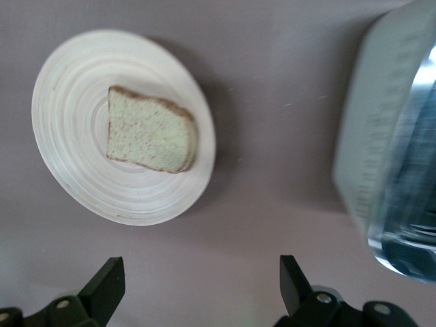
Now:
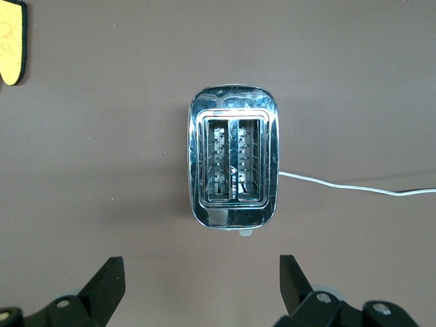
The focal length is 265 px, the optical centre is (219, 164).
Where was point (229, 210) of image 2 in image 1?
out of view
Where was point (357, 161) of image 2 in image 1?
out of view
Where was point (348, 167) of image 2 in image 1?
out of view
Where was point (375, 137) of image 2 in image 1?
out of view
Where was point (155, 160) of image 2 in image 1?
[269, 116]
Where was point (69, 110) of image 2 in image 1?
[138, 21]
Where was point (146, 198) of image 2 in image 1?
[246, 172]
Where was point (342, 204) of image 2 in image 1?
out of view
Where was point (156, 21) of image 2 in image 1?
out of view
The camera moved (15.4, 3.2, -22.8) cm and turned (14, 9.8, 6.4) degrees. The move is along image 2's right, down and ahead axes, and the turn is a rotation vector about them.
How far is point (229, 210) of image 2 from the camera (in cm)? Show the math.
Match in image 1: out of view, so can't triangulate
Estimated depth ≈ 45.8 cm
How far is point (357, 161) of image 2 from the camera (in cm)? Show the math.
Match in image 1: out of view, so can't triangulate
Estimated depth ≈ 62.7 cm
